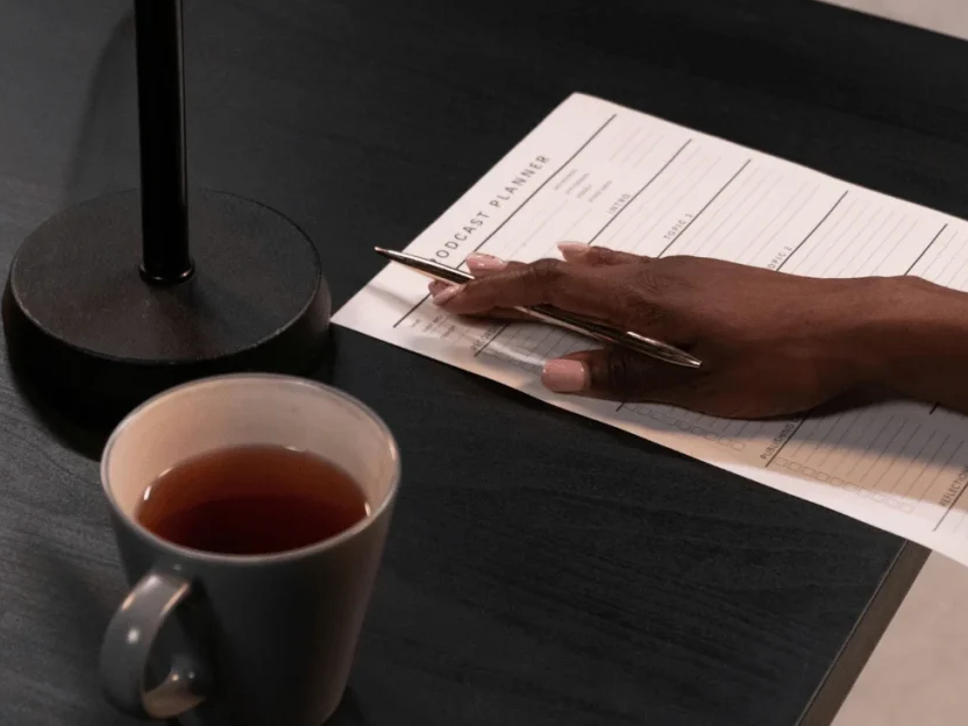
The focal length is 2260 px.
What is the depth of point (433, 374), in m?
0.891
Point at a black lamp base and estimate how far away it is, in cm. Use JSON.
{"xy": [159, 325], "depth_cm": 84.5}
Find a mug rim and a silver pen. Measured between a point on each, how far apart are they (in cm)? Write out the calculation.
Mug rim: at (261, 556), depth ≈ 68.8 cm
Silver pen: at (556, 315), depth ≈ 91.7 cm
Offset across the image ≈ 11.9 cm
Depth offset = 91.7 - 68.8 = 22.9 cm
Straight-line distance = √(offset across the image² + depth offset²) = √(11.9² + 22.9²) = 25.8 cm
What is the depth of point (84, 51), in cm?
105.4
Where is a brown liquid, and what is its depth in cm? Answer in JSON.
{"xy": [253, 499], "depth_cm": 74.6}
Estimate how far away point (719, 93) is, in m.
1.087
